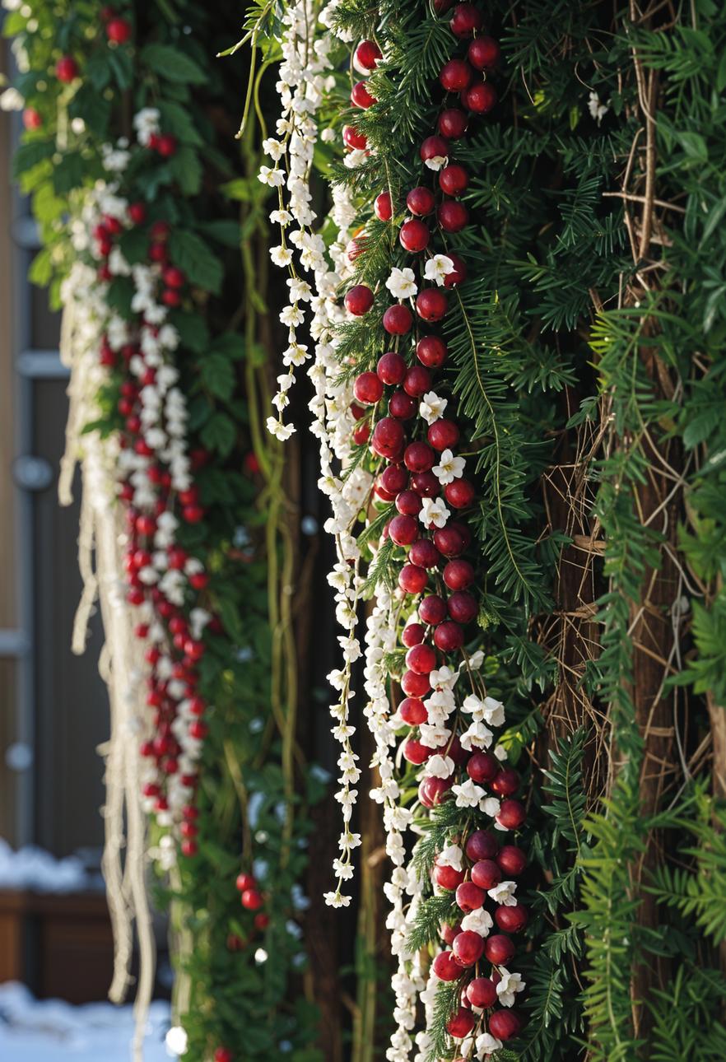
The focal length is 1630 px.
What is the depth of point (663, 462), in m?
0.898
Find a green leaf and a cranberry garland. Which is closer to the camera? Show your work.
Green leaf: at (173, 64), depth ≈ 131.2 cm
Cranberry garland: at (440, 557), depth ≈ 96.0 cm
Depths: 96.0 < 131.2
Closer: cranberry garland
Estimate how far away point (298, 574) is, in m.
1.385
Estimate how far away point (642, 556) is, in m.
0.908
